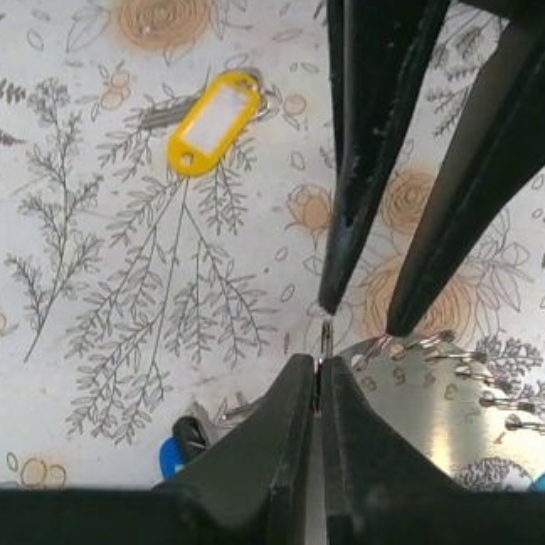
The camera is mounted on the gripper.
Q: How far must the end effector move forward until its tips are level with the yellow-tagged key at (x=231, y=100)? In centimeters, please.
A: 14.3
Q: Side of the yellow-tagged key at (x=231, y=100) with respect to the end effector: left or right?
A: left
